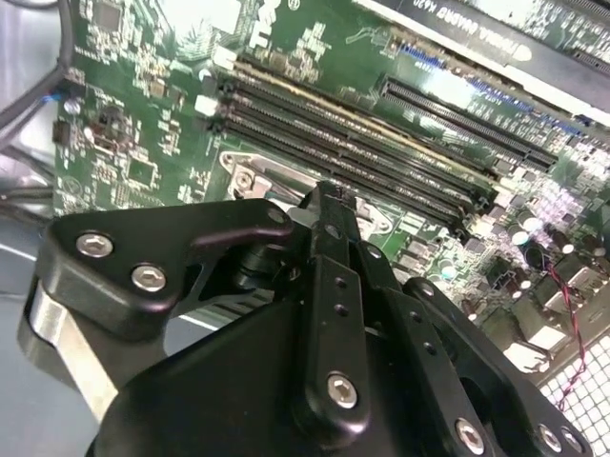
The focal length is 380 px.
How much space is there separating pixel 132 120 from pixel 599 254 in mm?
254

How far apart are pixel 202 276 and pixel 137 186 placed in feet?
0.492

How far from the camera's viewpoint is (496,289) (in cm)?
21.3

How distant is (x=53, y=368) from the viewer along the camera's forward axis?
7.6 centimetres

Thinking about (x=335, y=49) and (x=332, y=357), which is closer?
(x=332, y=357)

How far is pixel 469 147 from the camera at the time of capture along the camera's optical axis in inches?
7.28

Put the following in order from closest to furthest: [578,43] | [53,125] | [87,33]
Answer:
[578,43] → [87,33] → [53,125]

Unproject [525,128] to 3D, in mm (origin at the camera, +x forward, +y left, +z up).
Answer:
(177, -105, 47)

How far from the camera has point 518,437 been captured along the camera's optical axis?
0.079 metres

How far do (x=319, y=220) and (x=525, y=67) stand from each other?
0.239 feet

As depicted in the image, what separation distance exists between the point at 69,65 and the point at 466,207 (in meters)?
0.209

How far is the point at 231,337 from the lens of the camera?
7.1cm

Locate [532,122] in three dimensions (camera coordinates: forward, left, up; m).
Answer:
(0.176, -0.107, 0.049)

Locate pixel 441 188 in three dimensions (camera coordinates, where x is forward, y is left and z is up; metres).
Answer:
(0.196, -0.072, 0.020)

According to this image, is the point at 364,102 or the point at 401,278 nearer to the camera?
the point at 364,102

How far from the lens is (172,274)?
73mm

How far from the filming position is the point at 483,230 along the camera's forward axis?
0.612ft

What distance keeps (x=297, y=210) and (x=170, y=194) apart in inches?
4.64

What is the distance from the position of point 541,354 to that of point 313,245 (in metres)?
0.177

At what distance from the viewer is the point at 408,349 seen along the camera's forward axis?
8.1 cm

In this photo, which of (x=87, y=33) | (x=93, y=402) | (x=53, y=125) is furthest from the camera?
(x=53, y=125)

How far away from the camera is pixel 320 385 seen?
6.1cm

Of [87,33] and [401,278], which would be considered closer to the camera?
[87,33]
